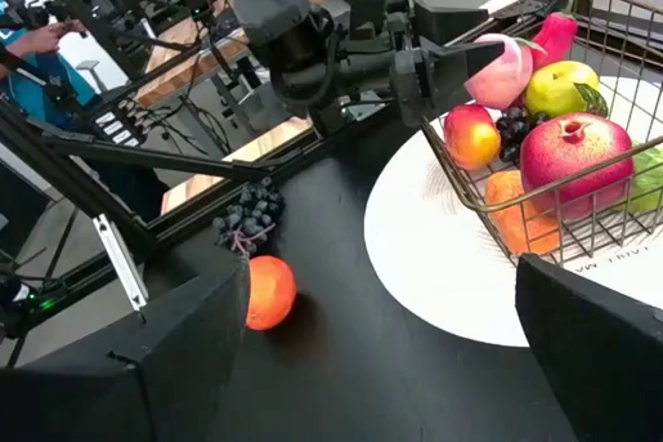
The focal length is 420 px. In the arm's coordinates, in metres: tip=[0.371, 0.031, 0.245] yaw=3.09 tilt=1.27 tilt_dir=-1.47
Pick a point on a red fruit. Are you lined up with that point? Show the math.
Red fruit: at (573, 152)
Going straight down, the gripper lands: below the image
Error right in the image ≈ 0.096 m
Error up in the image ≈ 0.170 m
Image right, in the arm's axes = (cos(yaw), sin(yaw)) = (cos(3.09), sin(3.09)) = (-0.999, 0.052)
Image up, in the arm's axes = (-sin(yaw), cos(yaw)) = (-0.052, -0.999)
Move = error right × image right + error up × image up = 0.096 × (-0.999, 0.052) + 0.170 × (-0.052, -0.999) = (-0.105, -0.165) m
Goal = tip + move = (0.371, 0.031) + (-0.105, -0.165) = (0.266, -0.134) m
Length of the move = √((-0.105)² + (-0.165)²) = 0.196 m
Lined up (within 0.02 m)? 0.196 ≥ 0.02, so no
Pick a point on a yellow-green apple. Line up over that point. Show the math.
Yellow-green apple: at (560, 88)
Going straight down, the gripper lands: below the image
Error right in the image ≈ 0.139 m
Error up in the image ≈ 0.328 m
Image right, in the arm's axes = (cos(yaw), sin(yaw)) = (cos(3.09), sin(3.09)) = (-0.999, 0.052)
Image up, in the arm's axes = (-sin(yaw), cos(yaw)) = (-0.052, -0.999)
Move = error right × image right + error up × image up = 0.139 × (-0.999, 0.052) + 0.328 × (-0.052, -0.999) = (-0.156, -0.320) m
Goal = tip + move = (0.371, 0.031) + (-0.156, -0.320) = (0.215, -0.289) m
Length of the move = √((-0.156)² + (-0.320)²) = 0.356 m
Already lined up (within 0.02 m)? 0.356 ≥ 0.02, so no
